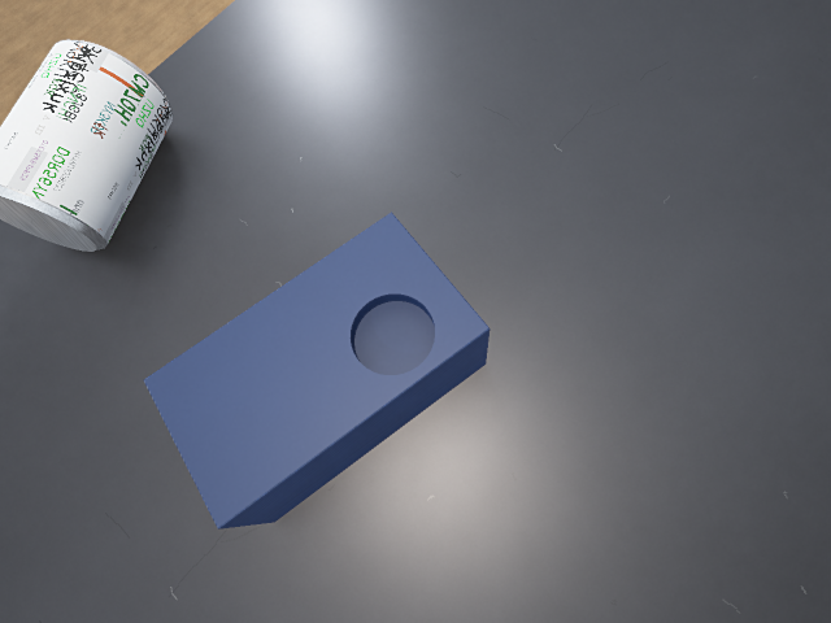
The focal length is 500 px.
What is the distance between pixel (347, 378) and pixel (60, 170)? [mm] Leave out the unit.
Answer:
208
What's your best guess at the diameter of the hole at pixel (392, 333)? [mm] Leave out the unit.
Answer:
38
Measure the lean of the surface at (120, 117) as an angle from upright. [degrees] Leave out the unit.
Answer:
25
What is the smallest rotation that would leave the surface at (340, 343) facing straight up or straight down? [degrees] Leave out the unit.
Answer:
0
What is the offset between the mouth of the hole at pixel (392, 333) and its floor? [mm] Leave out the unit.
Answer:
9
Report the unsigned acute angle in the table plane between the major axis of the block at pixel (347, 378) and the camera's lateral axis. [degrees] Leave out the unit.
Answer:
36
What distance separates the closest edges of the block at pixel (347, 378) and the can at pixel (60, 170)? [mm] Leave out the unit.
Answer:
119
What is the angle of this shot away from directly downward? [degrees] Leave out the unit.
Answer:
21
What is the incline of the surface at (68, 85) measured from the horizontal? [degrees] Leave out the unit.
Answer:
18
